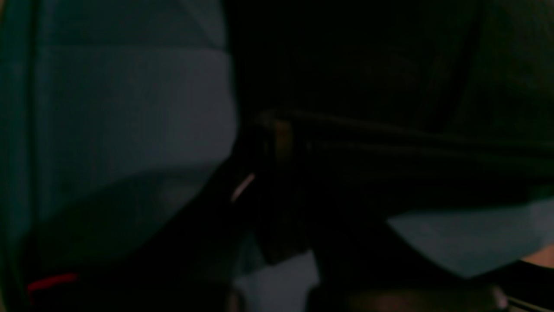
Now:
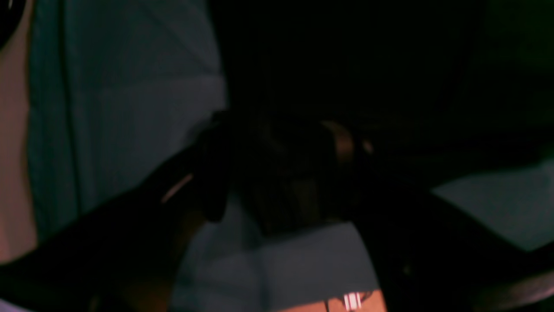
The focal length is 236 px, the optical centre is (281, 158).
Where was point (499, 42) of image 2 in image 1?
[490, 64]
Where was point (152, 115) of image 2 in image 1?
[140, 87]
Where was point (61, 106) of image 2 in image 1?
[18, 61]
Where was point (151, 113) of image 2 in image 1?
[138, 84]
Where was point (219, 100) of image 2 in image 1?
[222, 82]
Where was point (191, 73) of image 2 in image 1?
[192, 44]
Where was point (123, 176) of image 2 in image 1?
[94, 156]
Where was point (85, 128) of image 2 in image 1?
[49, 92]
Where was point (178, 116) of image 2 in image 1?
[172, 92]
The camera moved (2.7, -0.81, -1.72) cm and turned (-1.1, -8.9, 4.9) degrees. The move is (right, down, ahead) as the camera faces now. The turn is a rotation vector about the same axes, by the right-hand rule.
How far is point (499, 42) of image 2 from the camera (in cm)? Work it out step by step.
Same point in image 1: (490, 64)
Lens distortion: small
Corrected for the turn = (490, 64) rotated by (1.1, 8.9, -4.9) degrees = (558, 19)
Shift in x = 558 - 499 = 59 px
Pixels from centre = 558 - 281 = 277 px
Depth = (focal length * move right - pixels from centre * move ahead) / shift = (236 * 2.7 - 277 * (-1.72)) / 59 = (637.2 - (-476.44)) / 59 = 1113.64 / 59 = 18.9 cm
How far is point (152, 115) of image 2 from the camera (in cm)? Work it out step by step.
Same point in image 1: (140, 87)
Lens distortion: small
Corrected for the turn = (140, 87) rotated by (1.1, 8.9, -4.9) degrees = (180, 98)
Shift in x = 180 - 152 = 28 px
Pixels from centre = 180 - 281 = -101 px
Depth = (focal length * move right - pixels from centre * move ahead) / shift = (236 * 2.7 - (-101) * (-1.72)) / 28 = (637.2 - 173.72) / 28 = 463.48 / 28 = 16.6 cm
